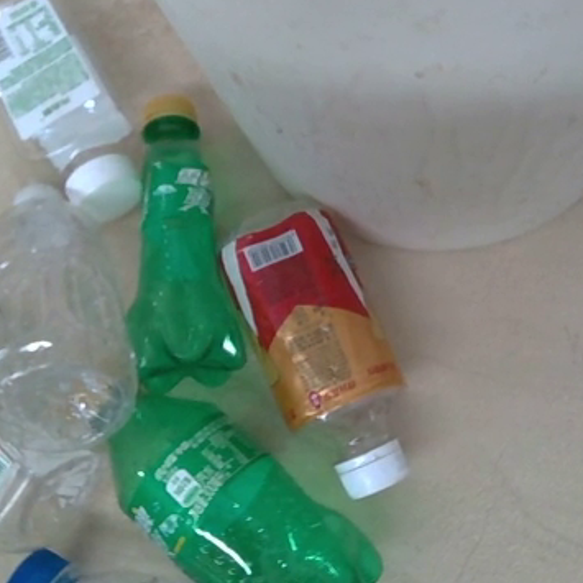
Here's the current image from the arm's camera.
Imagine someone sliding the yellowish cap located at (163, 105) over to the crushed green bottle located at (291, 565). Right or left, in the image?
right

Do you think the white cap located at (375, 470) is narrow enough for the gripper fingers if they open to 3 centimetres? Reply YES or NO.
YES.

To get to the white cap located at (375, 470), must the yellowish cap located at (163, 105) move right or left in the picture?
right

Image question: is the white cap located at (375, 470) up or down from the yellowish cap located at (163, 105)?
down

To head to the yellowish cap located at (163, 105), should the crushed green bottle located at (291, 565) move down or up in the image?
up

